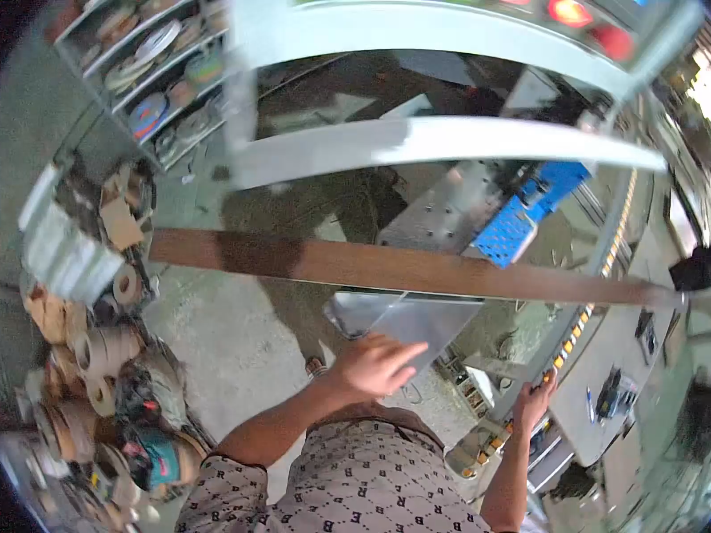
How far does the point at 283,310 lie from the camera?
1.440 m

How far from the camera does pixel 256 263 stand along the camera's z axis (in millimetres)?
496

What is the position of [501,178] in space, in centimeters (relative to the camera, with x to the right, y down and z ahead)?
(36.7, -22.6, 60.0)

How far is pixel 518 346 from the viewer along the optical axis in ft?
4.449

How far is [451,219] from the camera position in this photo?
57.1 centimetres

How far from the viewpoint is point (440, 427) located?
50.93 inches

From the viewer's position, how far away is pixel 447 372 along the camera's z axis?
131.9 centimetres

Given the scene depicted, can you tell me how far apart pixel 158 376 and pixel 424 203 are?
1.536 m

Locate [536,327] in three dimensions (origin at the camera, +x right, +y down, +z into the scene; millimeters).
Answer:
(1115, 380, 1394)

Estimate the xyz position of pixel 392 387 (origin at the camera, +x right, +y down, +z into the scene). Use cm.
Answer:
(5.1, 17.2, 36.1)

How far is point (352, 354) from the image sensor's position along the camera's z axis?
361 mm

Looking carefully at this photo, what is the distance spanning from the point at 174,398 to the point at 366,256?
1.391 metres

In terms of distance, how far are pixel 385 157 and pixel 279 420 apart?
383 millimetres

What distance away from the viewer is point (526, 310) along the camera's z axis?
142.7cm

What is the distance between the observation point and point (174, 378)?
1185 mm
